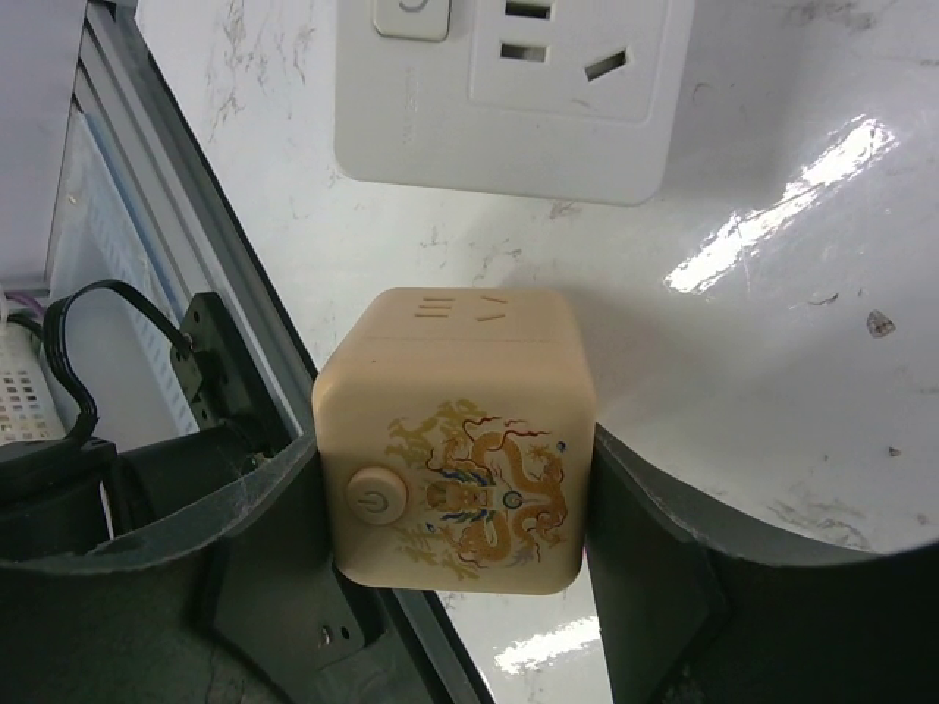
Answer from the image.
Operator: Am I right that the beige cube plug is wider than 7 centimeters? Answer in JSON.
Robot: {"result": false}
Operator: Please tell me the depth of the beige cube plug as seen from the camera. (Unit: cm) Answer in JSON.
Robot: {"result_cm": 10.9}
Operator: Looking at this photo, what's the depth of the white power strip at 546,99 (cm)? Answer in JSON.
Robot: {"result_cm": 9.6}
